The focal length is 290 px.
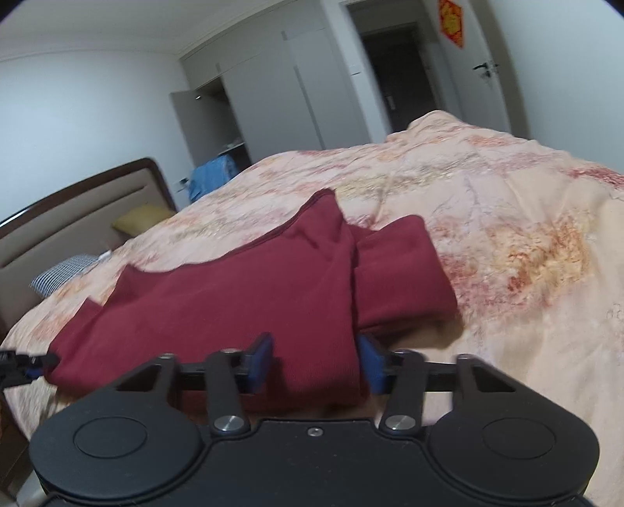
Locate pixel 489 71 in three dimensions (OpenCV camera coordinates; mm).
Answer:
(1243, -1403, 1454)

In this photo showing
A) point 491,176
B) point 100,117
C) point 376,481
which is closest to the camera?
point 376,481

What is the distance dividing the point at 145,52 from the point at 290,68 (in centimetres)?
165.2

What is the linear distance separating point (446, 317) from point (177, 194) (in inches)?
113.64

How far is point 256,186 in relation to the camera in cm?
132.5

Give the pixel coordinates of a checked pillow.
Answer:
[62,273]

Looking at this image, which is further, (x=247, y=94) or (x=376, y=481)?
(x=247, y=94)

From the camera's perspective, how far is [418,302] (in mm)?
174

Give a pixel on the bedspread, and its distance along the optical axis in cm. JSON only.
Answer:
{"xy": [507, 254], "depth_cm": 20.6}

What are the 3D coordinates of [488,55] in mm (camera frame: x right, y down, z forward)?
(1203, -1480, 1347)

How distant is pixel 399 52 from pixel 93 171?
3.96 metres

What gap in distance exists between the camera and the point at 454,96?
295.0 centimetres

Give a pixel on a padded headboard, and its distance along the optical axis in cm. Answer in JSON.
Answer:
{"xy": [78, 210], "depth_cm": 141.6}

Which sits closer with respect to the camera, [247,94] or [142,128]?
[142,128]

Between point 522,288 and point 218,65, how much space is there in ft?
11.54

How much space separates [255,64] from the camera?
2.48 meters

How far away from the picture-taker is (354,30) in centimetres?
212.4

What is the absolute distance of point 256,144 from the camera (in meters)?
2.93

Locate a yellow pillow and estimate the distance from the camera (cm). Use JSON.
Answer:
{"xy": [142, 220], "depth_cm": 169.1}

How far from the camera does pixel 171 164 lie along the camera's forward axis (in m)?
2.50

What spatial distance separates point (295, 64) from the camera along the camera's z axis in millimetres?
2409
